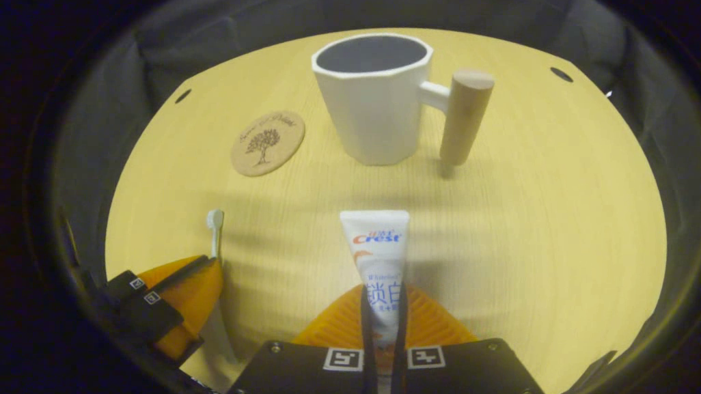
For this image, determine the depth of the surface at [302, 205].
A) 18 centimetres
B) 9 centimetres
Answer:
A
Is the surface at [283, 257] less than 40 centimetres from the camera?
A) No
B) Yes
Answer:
B
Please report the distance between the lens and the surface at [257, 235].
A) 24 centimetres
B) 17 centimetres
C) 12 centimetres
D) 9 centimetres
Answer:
B
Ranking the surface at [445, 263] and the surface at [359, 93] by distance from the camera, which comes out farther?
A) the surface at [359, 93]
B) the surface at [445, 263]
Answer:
B
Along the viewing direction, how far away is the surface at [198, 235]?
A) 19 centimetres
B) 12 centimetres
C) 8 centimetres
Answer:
A
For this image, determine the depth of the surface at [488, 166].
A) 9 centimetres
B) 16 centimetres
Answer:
B
